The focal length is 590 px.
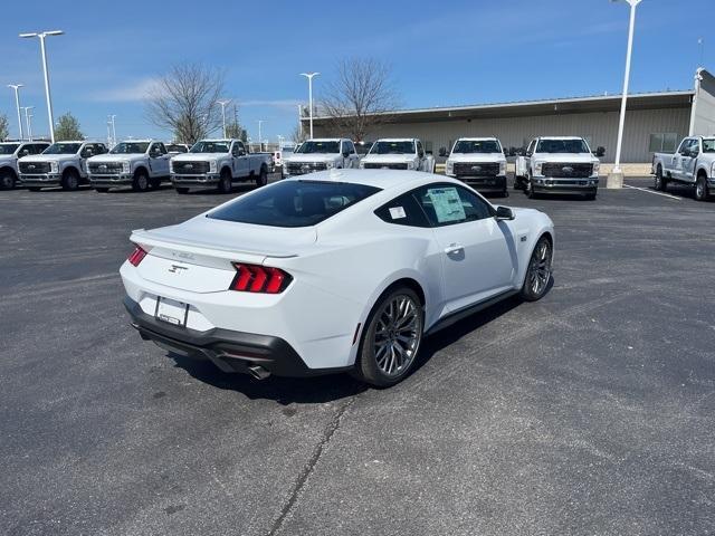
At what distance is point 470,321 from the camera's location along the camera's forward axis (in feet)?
19.2

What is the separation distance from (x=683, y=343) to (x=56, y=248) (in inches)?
384

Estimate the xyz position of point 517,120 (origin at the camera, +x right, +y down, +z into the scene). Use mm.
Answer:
(12627, -11659, 46312)

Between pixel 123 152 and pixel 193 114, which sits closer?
pixel 123 152

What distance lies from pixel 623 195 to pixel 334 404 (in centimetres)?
1961

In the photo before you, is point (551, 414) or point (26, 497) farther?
point (551, 414)

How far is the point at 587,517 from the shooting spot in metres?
2.83

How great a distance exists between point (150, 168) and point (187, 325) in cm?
2088

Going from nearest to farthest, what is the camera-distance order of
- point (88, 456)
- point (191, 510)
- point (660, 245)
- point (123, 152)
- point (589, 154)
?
point (191, 510), point (88, 456), point (660, 245), point (589, 154), point (123, 152)

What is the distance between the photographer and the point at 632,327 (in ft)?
18.6

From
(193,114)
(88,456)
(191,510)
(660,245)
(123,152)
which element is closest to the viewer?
(191,510)

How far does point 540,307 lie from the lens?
20.8ft

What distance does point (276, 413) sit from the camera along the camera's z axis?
391 cm

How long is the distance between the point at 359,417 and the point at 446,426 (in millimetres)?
567

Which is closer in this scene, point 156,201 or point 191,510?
point 191,510

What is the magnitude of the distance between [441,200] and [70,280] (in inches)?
210

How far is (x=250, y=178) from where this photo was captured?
78.7 ft

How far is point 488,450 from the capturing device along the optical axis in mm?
3439

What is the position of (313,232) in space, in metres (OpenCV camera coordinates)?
(-0.29, -0.23, 3.90)

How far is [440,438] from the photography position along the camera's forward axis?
3.57 m

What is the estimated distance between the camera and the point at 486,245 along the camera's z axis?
524cm

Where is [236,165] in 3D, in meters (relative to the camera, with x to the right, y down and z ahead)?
(-4.62, -3.90, 22.42)

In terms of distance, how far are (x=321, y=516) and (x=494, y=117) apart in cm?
4761
